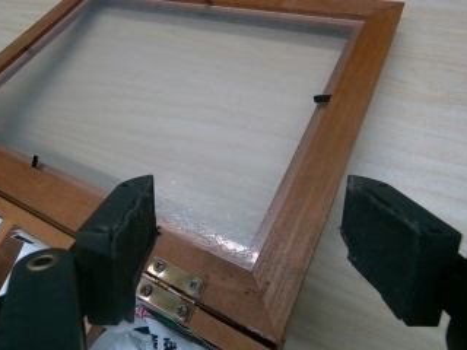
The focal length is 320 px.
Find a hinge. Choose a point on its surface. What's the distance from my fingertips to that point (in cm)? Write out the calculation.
Where the fingertips would meet: pixel (246, 199), depth ≈ 11.2 cm
Hinge: pixel (171, 289), depth ≈ 11.3 cm
Ahead = object depth − fingertip depth = 11.3 − 11.2 = 0.1 cm
Right of the fingertips ≈ -2.7 cm
Down from the fingertips ≈ 3.2 cm
Straight-line distance = √(ahead² + right² + down²) = √(0.1² + (-2.7)² + 3.2²) = 4.2 cm
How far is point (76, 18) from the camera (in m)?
0.28
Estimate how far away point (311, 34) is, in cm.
20.7
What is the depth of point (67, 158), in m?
0.22
